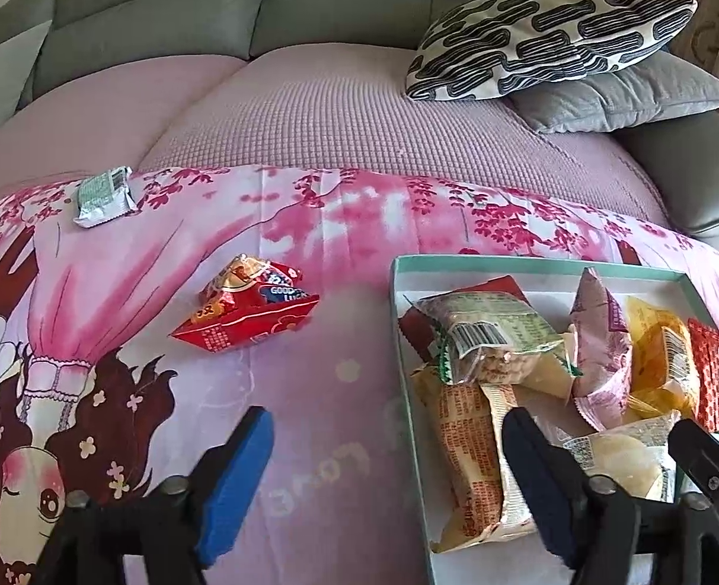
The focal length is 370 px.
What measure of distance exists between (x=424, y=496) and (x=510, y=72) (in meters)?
0.46

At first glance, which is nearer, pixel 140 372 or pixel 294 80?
pixel 140 372

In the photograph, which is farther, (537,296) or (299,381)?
(537,296)

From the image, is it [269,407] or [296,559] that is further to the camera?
[269,407]

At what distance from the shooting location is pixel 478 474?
12.8cm

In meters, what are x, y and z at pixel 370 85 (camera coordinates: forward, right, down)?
(0.441, 0.010, -0.283)

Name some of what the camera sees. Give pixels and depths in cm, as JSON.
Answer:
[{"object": "silver-green packet", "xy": [104, 197], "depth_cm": 25.0}, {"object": "red snack pack", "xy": [245, 312], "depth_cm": 16.4}, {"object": "patterned pillow", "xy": [553, 40], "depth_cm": 31.7}]

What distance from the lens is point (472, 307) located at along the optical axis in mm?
166

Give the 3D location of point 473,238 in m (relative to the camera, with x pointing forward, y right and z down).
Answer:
(0.271, 0.087, -0.042)

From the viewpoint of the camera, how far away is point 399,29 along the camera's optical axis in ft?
2.16

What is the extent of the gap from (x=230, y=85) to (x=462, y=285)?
0.50 metres

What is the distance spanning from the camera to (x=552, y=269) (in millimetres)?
234

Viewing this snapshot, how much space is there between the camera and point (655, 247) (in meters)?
0.30

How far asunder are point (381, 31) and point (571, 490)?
0.87m

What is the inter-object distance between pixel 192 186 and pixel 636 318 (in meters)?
0.38

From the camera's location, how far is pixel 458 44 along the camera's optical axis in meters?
0.39

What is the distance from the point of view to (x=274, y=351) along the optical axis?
20.2 cm

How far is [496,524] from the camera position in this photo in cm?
11.4
